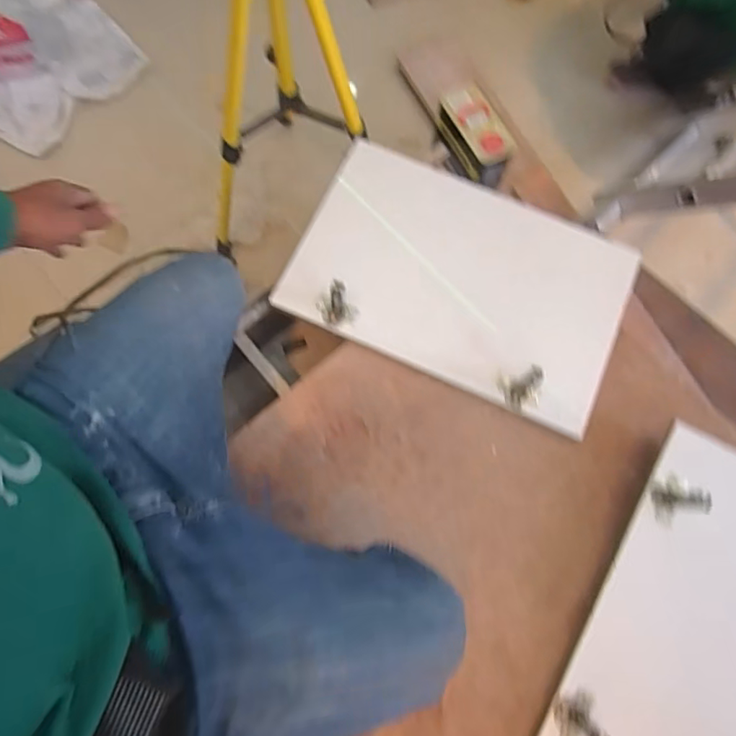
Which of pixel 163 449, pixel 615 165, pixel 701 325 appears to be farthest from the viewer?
pixel 615 165

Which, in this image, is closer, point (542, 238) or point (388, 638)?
point (388, 638)

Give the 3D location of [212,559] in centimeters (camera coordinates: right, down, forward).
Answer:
(-12.8, 15.8, 44.4)

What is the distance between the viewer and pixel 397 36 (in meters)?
1.393

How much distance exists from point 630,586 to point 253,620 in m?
0.507

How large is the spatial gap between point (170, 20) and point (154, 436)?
52.37 inches

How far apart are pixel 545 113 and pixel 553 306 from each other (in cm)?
83.3

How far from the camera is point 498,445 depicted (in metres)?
0.759

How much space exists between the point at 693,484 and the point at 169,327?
674 millimetres

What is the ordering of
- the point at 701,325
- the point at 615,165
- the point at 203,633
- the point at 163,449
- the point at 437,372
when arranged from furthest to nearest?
the point at 615,165, the point at 701,325, the point at 437,372, the point at 163,449, the point at 203,633

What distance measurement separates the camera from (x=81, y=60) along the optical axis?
4.292 ft

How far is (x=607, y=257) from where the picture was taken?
2.772 ft

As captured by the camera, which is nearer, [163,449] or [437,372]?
[163,449]

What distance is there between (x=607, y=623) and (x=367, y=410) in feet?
1.358

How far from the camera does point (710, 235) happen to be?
3.894 feet

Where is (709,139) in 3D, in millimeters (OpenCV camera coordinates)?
(758, -507, 1197)

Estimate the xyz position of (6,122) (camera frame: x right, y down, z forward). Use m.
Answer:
(-0.829, -0.563, 1.235)

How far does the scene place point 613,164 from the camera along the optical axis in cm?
134.7

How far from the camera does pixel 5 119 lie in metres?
1.232

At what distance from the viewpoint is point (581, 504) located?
73.4cm

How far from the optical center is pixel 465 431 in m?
0.767

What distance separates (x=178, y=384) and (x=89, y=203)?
0.242m

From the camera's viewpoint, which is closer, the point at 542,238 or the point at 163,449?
the point at 163,449
